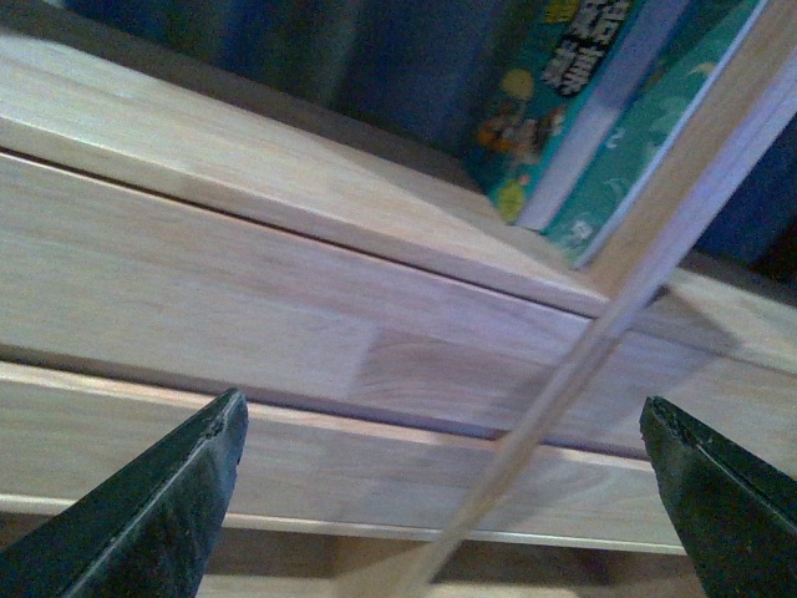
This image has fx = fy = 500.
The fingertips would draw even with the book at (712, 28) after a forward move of 30.9cm.
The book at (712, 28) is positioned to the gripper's right.
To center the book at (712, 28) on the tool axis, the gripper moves 20.7cm to the right and 6.6cm up.
